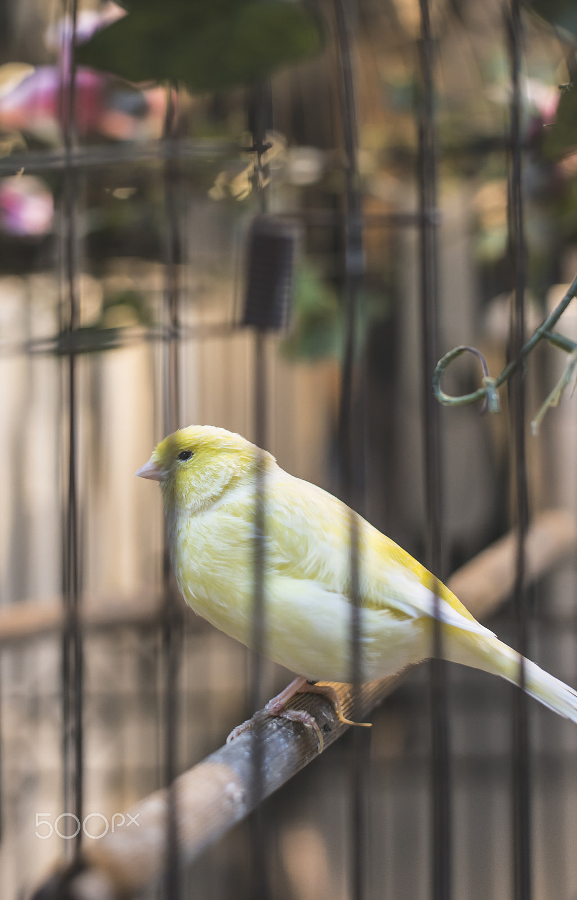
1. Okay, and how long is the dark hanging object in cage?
The longest visible dimension of the dark hanging object in cage is 3.3cm.
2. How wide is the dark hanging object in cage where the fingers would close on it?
The dark hanging object in cage is roughly 1.3cm across.
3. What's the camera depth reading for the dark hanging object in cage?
Measured from the camera, the dark hanging object in cage is 24.7cm away.
